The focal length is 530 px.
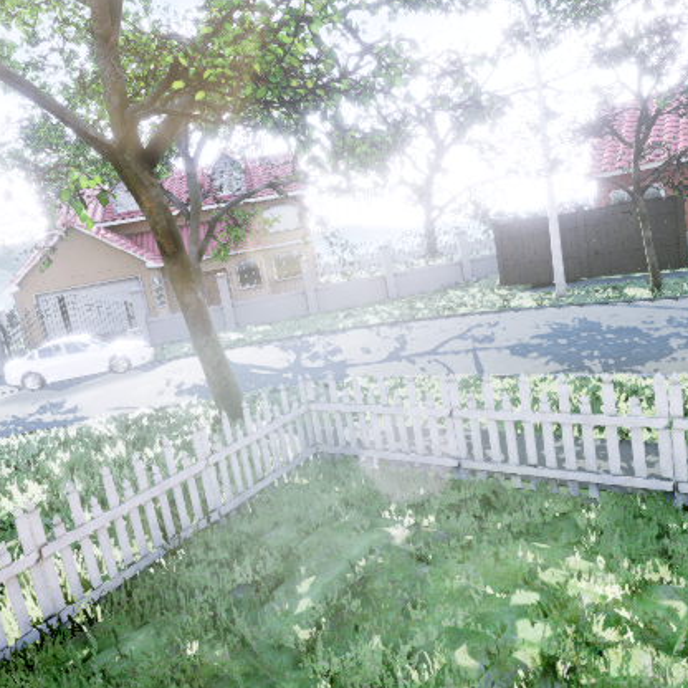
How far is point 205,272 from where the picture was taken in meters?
30.5

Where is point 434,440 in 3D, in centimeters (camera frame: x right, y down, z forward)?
(101, 108, 597)

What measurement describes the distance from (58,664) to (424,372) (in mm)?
8332

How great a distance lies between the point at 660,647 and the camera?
3.11 meters

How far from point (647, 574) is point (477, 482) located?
2.12 m

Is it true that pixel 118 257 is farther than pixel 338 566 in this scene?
Yes

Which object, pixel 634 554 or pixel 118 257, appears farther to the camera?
pixel 118 257

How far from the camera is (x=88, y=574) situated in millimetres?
4946

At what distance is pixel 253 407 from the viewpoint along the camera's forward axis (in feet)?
35.0

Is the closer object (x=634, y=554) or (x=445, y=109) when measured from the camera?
(x=634, y=554)

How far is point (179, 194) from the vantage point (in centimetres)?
3263

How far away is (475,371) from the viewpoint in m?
10.6

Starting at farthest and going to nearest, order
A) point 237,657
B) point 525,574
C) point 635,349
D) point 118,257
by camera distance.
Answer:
point 118,257 > point 635,349 > point 525,574 > point 237,657

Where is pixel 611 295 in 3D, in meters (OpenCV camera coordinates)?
(7.74, -1.42, 15.46)

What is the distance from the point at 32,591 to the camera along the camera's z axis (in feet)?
15.1

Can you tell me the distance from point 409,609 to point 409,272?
21235mm

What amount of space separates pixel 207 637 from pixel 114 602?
117 centimetres

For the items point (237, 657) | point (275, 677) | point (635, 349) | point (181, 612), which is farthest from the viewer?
point (635, 349)

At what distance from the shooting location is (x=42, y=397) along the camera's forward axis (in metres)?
15.8

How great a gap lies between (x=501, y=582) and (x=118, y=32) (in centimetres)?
908

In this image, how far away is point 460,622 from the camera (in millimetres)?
3612

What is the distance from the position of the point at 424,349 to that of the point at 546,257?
9.08 m

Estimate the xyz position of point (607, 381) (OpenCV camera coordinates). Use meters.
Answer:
(2.36, 0.33, 4.78)
